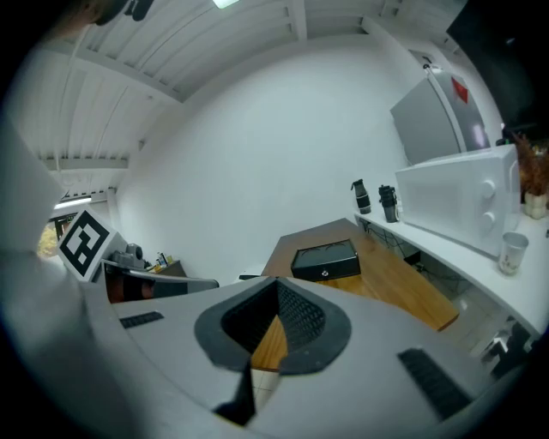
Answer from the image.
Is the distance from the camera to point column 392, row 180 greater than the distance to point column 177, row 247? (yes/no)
No.
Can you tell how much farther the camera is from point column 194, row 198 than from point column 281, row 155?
28.0 cm.
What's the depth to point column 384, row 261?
36.6 cm.
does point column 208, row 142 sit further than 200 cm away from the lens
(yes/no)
No.
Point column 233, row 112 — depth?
103.8 cm.
